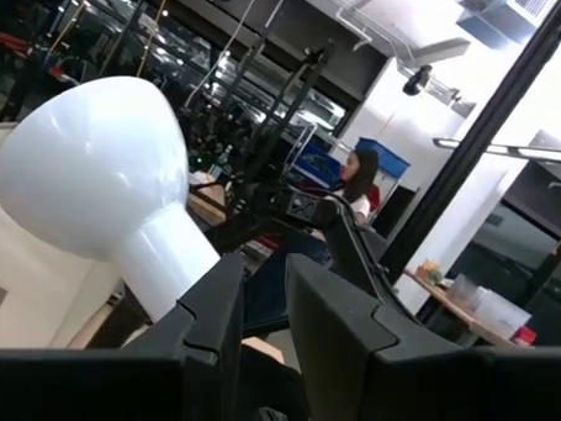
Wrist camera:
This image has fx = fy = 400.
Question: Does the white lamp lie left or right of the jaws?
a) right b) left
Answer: b

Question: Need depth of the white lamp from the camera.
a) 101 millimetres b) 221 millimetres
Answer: b

